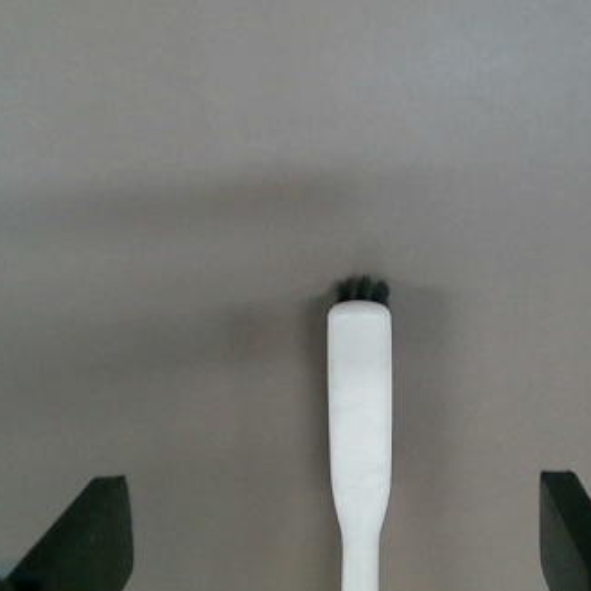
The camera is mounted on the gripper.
Q1. Check whether the brush at pixel <360, 318> sits less than 0.3 metres away from the jaw tips.
A1. yes

